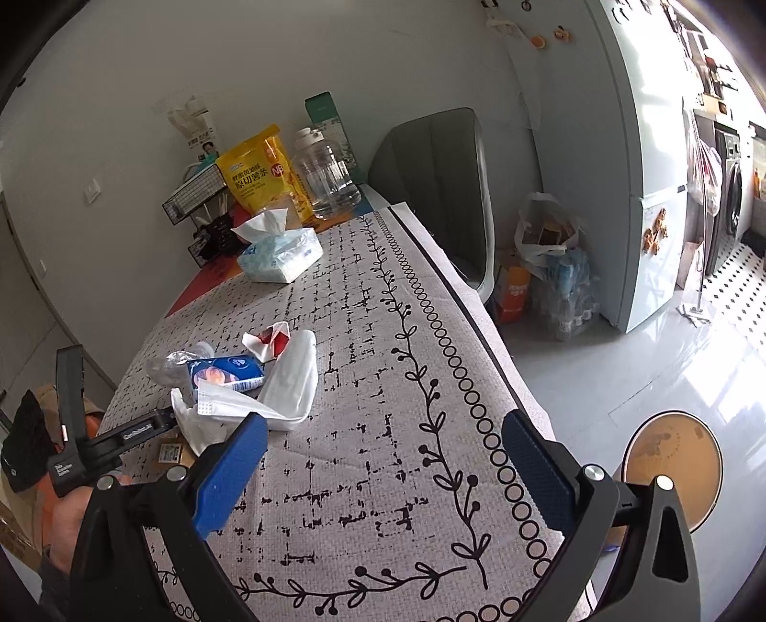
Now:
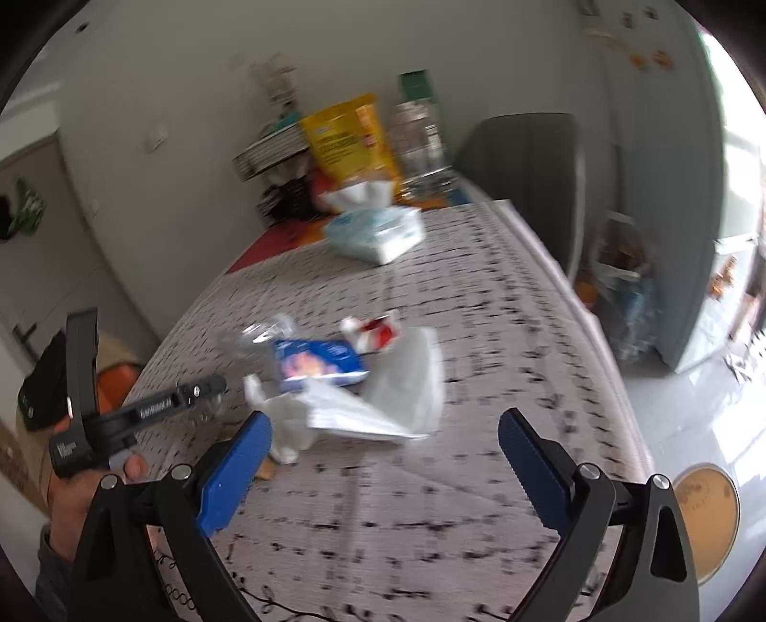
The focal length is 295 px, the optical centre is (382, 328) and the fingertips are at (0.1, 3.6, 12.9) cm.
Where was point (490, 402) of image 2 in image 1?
[362, 383]
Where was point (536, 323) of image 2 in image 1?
[408, 307]
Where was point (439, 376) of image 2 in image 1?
[320, 369]
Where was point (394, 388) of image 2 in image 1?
[281, 385]
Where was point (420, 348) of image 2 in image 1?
[302, 347]
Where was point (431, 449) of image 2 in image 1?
[310, 431]
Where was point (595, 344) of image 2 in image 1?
[469, 315]
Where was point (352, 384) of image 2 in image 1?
[254, 389]
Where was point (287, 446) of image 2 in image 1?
[203, 443]
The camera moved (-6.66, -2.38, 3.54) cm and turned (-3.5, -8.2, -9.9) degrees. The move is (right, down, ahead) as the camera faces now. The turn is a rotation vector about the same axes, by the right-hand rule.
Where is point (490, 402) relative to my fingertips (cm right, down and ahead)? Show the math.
Same point in image 1: (362, 383)
Lens distortion: too large to triangulate
Estimated depth ~ 19.5 cm
Right of the camera ~ 7.6 cm
Down from the camera ~ 5.2 cm
From the fingertips = (right, down, depth) - fingertips = (7.6, 5.2, 19.5) - (0.1, 3.6, 12.9) = (7.5, 1.6, 6.6) cm
Is that point where the fingertips would close? no
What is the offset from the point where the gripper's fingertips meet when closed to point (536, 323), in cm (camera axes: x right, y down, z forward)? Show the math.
Same point in image 1: (408, 307)
Lens distortion: too large to triangulate
Estimated depth ~ 23.7 cm
Right of the camera ~ 13.7 cm
Down from the camera ~ -0.5 cm
From the fingertips = (right, down, depth) - fingertips = (13.7, -0.5, 23.7) - (0.1, 3.6, 12.9) = (13.6, -4.1, 10.8) cm
Is that point where the fingertips would close? no
